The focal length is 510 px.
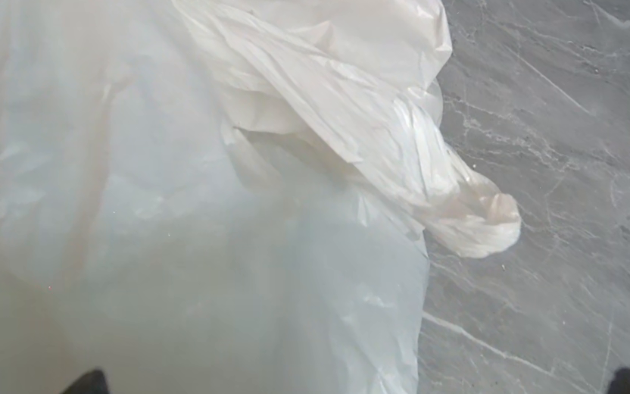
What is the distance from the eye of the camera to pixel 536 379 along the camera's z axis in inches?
10.24

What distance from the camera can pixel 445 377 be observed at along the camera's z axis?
0.832 feet

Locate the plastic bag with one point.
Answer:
(47, 135)

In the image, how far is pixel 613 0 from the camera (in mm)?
325

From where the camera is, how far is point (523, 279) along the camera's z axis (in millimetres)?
270

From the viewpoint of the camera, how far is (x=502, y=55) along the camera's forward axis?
0.30 metres

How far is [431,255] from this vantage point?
265 mm

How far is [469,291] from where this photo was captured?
0.868 ft

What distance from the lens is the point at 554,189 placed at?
0.934 ft
